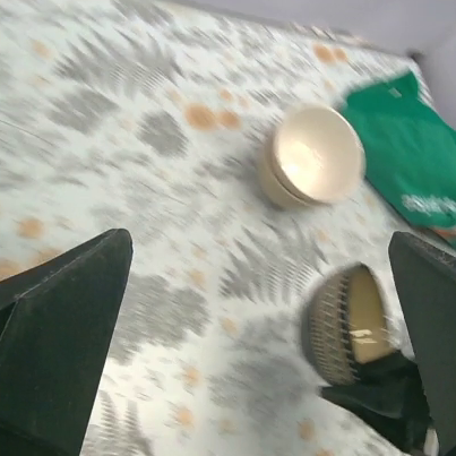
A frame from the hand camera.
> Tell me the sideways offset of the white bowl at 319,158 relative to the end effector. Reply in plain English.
2.7 in to the right to line up with the white bowl at 319,158.
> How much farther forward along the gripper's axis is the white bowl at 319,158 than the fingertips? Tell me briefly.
Close to 11.9 in.
